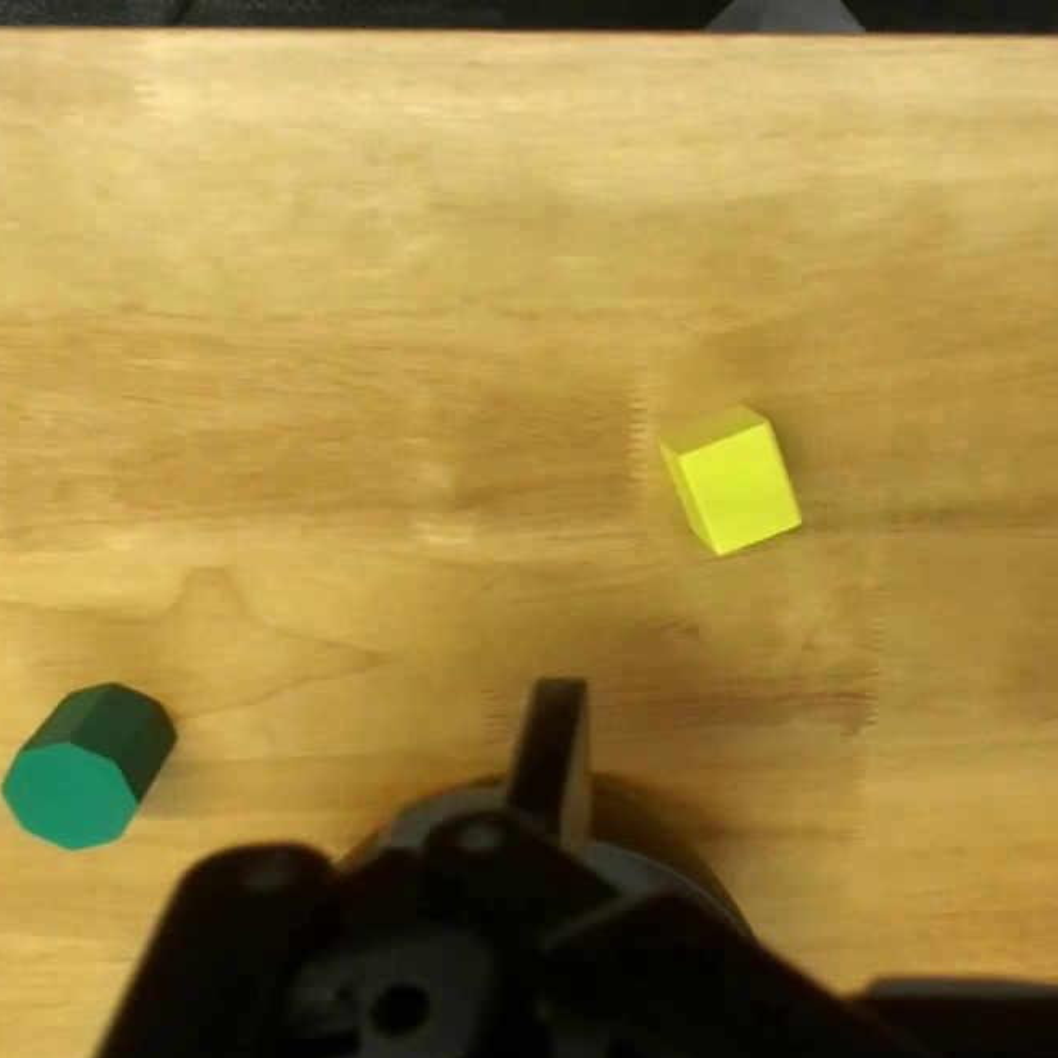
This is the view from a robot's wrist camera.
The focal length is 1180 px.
Distance of the dark green block at <85, 767> from the lens? No need to be exact.
Answer:
About 36 cm from the camera.
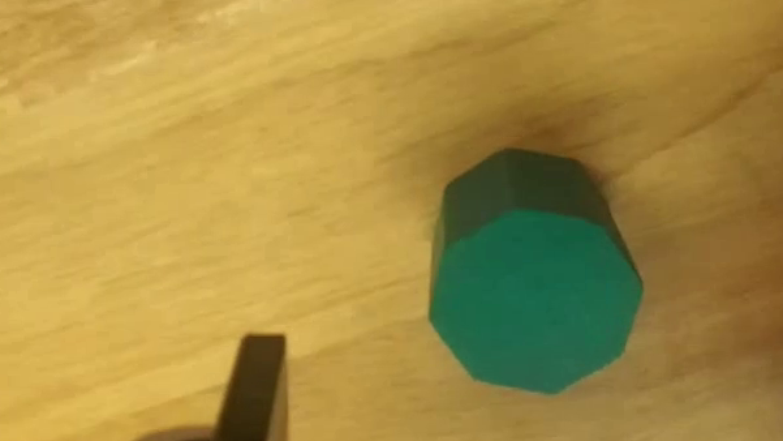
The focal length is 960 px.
Distance of the dark green block at <538, 288> from the lens? No need to be exact.
Answer:
About 18 cm from the camera.
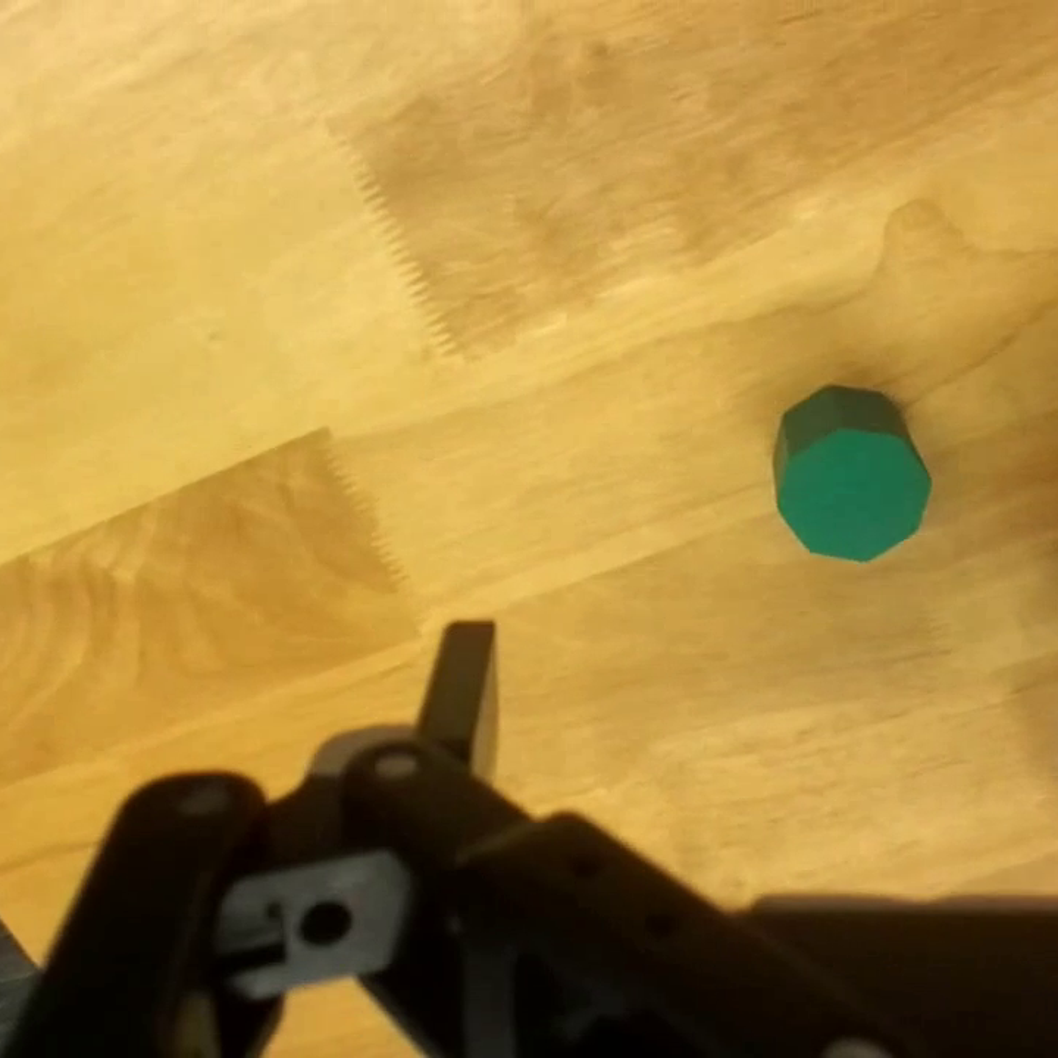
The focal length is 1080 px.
Distance of the dark green block at <851, 472> from the lens? No need to be exact.
Answer:
About 29 cm from the camera.
